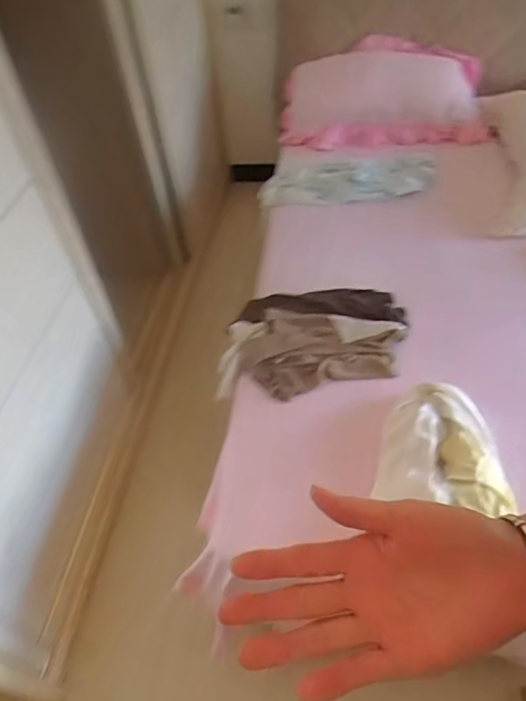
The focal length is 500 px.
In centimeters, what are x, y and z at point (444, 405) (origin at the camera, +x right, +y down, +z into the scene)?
(35.9, 11.0, 97.9)

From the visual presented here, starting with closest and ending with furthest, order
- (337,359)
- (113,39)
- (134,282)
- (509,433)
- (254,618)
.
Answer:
(254,618)
(509,433)
(337,359)
(113,39)
(134,282)

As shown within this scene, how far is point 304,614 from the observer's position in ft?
0.96

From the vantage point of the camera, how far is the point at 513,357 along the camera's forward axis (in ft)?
3.85

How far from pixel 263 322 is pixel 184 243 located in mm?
852

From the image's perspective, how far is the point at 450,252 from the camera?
1552 millimetres

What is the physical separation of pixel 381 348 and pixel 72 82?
126.7 centimetres

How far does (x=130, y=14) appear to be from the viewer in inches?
53.29

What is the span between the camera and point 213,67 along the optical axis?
2183mm

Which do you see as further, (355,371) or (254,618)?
(355,371)

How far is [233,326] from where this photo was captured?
1200 mm

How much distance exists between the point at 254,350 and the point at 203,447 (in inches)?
16.63

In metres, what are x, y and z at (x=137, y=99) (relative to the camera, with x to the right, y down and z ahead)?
(-0.369, -0.740, 1.462)

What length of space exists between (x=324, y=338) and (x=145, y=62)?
0.99 m

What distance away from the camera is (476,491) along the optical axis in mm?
844

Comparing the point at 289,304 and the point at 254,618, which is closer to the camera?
the point at 254,618

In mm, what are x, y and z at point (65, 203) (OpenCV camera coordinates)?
(-435, -324, 1093)

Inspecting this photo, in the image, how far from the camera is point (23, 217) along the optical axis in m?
0.98

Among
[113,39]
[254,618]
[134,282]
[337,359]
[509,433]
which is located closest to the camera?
[254,618]

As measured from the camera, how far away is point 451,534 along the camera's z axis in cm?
28.8

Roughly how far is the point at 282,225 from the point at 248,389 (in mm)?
813

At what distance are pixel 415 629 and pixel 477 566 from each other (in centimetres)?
5.0

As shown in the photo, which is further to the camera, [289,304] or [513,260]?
[513,260]
